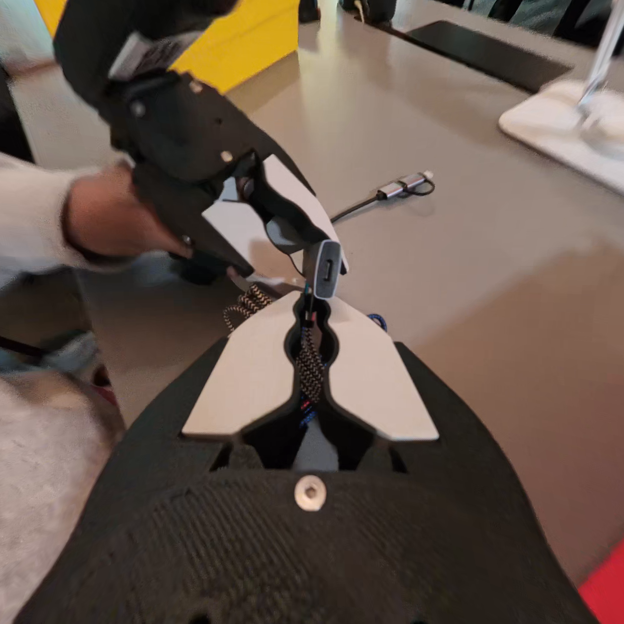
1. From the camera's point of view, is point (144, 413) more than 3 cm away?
Yes.
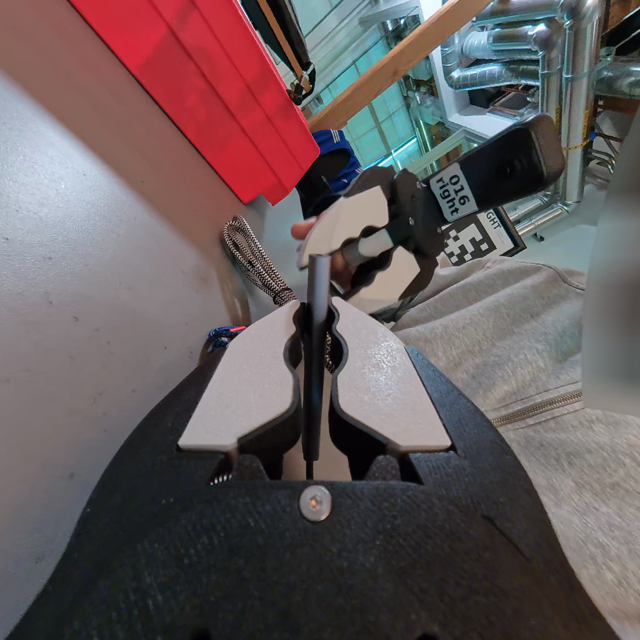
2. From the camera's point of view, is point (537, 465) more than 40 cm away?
No.
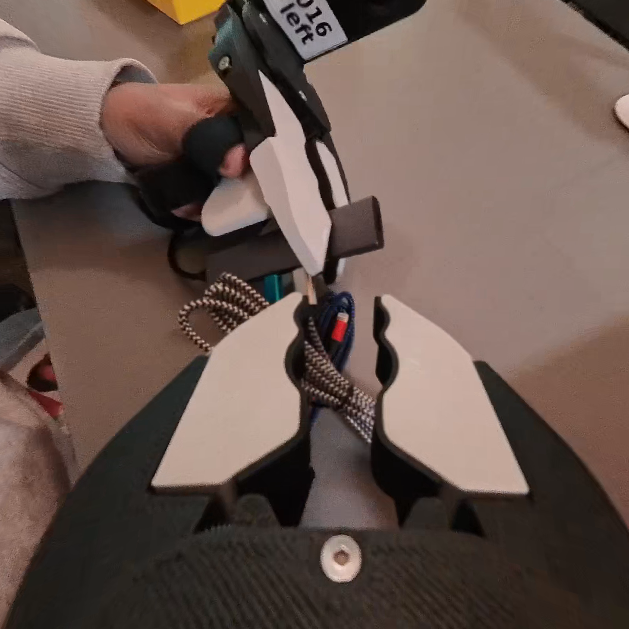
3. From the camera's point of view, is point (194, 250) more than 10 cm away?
Yes.
